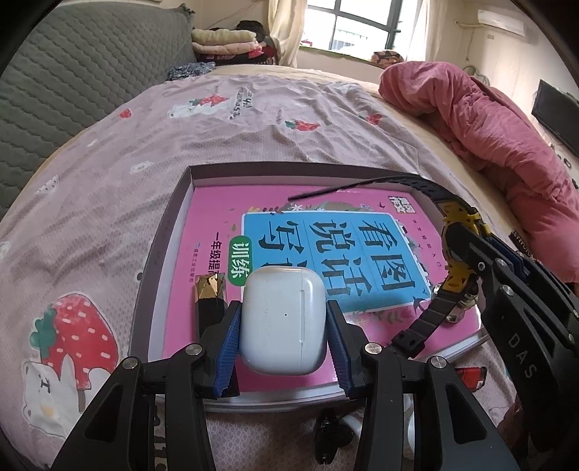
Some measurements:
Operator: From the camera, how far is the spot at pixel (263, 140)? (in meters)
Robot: Roughly 0.335 meters.
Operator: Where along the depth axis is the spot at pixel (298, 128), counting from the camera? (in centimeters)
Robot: Roughly 37.8 centimeters.
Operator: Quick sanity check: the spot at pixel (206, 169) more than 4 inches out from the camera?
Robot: Yes.
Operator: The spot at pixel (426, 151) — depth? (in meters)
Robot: Roughly 0.373 meters.
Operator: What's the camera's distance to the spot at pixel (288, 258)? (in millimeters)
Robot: Roughly 188 millimeters.
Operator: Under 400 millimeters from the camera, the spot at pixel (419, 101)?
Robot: No.
